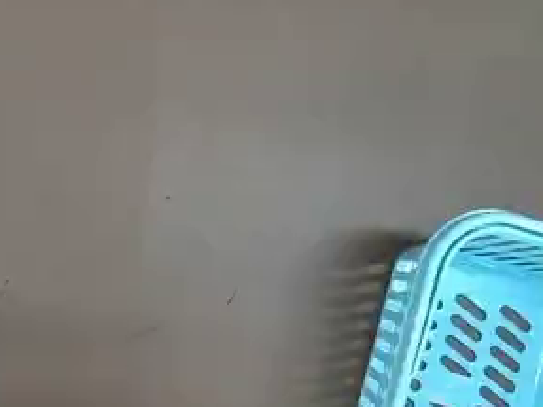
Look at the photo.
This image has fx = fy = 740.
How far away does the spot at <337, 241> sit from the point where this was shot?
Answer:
around 644 millimetres
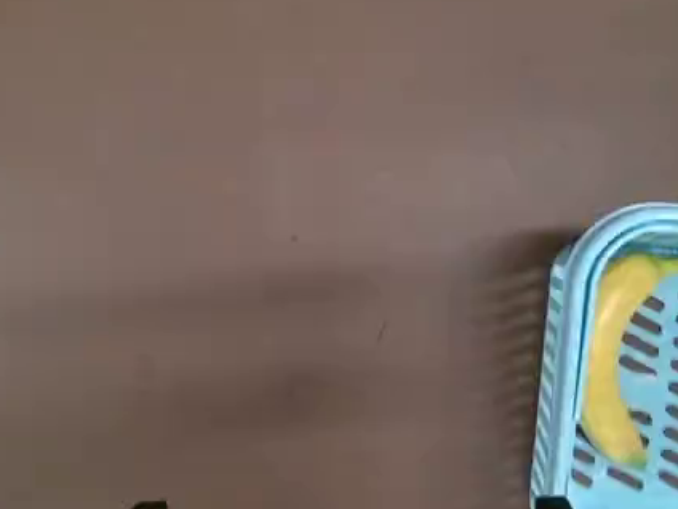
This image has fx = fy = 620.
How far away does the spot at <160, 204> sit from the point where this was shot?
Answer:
around 504 millimetres
